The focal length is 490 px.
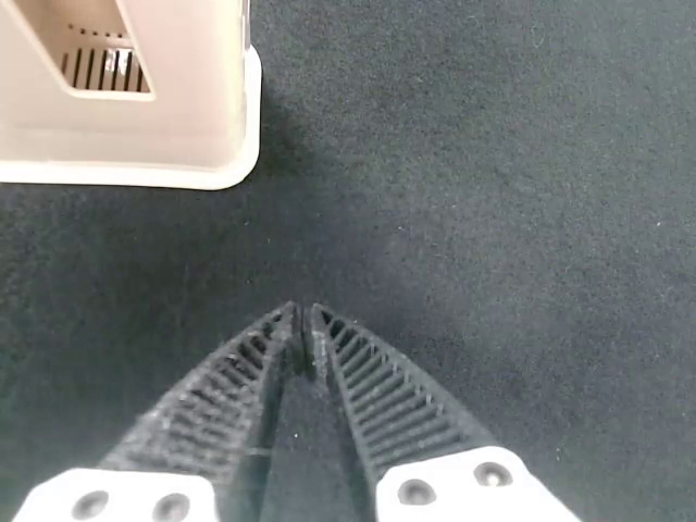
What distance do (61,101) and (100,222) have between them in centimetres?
5.2

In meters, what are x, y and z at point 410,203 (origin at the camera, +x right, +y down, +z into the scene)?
(0.027, -0.019, 0.191)

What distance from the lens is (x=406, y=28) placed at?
0.704ft

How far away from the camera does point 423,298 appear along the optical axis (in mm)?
181

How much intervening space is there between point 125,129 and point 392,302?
0.341 ft

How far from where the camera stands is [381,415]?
0.092 m

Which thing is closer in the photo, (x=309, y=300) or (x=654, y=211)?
(x=309, y=300)

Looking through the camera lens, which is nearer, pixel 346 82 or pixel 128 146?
pixel 128 146

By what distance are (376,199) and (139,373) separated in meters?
0.103

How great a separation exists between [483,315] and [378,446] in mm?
108

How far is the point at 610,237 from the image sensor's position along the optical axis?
0.653 ft

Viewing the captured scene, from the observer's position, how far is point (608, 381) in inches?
7.17

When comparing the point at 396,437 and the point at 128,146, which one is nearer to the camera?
the point at 396,437

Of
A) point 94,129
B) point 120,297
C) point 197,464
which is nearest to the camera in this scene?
point 197,464

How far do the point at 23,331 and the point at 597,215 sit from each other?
214mm

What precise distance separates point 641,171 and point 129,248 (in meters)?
0.206

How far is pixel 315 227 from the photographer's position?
7.21 inches

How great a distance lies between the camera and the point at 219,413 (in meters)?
0.090

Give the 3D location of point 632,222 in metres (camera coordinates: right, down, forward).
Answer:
(0.119, -0.013, 0.202)

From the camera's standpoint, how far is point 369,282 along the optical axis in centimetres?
18.0

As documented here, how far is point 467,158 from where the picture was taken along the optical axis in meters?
0.200

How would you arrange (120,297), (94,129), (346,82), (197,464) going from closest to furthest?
(197,464) → (94,129) → (120,297) → (346,82)

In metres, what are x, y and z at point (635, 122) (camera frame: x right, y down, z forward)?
(0.129, -0.057, 0.217)
